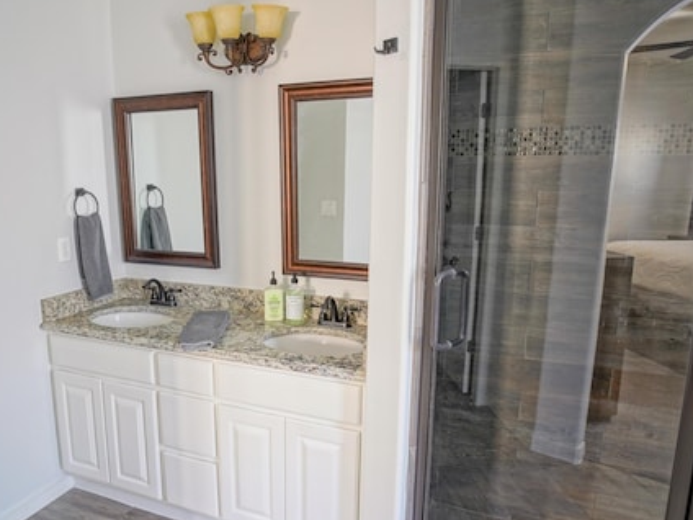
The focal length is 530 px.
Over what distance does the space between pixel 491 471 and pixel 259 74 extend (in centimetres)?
183

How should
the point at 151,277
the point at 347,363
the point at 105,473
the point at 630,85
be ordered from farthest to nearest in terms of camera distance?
the point at 151,277, the point at 105,473, the point at 347,363, the point at 630,85

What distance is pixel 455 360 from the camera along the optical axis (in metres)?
1.76

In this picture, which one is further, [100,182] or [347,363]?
[100,182]

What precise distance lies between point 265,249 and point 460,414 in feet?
3.76

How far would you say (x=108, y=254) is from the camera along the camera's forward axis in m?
2.66

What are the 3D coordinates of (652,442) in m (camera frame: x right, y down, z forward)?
(0.80, 0.49, 1.48)

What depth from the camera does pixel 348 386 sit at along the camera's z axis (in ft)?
5.97

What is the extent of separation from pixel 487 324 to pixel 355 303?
642mm

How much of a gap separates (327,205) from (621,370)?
1235mm

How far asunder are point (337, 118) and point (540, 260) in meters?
0.98

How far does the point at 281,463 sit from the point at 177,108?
1659 millimetres

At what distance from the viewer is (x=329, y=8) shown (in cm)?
217

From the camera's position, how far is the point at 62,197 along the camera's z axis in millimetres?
2369

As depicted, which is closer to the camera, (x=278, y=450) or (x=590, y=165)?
(x=590, y=165)

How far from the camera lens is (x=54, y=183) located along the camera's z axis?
2.31m

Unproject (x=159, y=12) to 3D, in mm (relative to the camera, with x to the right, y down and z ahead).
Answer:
(-877, -1150, 2432)

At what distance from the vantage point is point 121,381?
214cm

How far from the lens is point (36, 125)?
2.20 m

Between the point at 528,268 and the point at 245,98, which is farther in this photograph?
the point at 245,98

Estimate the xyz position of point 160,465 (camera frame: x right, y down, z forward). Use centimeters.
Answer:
(-79, 88, 215)

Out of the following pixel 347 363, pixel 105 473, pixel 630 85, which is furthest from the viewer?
pixel 105 473

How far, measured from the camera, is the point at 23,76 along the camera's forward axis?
2120mm
